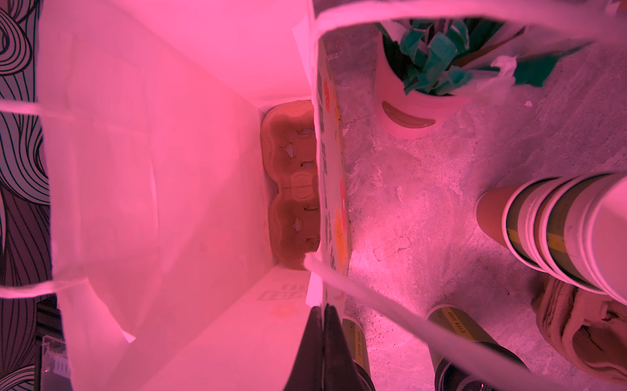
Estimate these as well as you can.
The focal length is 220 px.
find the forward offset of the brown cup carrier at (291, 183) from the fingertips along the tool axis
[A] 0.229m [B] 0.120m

[A] 0.229m

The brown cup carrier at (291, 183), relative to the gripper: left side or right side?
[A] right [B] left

[B] left

